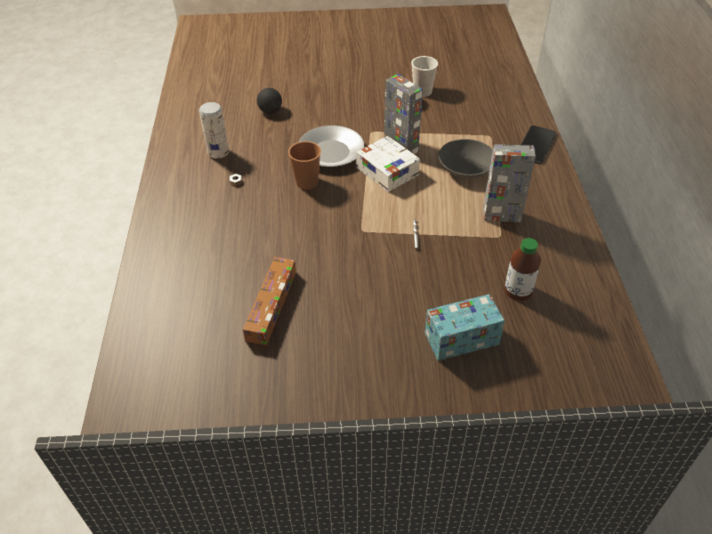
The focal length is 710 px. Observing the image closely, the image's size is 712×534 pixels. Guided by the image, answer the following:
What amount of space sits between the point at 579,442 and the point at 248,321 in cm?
62.7

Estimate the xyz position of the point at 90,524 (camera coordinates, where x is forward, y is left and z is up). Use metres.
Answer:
(1.263, 0.475, -0.461)

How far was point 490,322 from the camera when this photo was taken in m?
1.291

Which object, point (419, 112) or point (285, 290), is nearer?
point (285, 290)

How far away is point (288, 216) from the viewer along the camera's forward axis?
1.598 meters

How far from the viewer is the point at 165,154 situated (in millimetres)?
1757

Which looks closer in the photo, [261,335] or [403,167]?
[261,335]

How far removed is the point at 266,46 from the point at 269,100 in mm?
367

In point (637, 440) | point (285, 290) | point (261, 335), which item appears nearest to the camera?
point (637, 440)

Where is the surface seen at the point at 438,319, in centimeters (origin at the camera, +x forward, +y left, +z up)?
(129.8, -15.1, -9.6)

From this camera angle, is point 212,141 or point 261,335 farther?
point 212,141

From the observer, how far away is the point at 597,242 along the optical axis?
5.027 ft

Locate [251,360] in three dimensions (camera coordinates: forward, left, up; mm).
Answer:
(1327, 196, -176)

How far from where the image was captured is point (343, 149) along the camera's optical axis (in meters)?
1.756

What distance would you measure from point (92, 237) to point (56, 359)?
58.4cm

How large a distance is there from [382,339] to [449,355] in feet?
0.437

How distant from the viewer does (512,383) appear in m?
1.288

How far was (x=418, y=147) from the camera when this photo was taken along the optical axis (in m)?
1.743

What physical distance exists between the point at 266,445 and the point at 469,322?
43.5 cm

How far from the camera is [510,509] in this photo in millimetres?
1315

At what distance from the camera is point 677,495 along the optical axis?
1582 mm

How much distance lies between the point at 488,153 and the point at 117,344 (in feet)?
3.127

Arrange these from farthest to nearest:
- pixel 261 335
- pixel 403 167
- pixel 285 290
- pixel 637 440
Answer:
pixel 403 167 → pixel 285 290 → pixel 261 335 → pixel 637 440
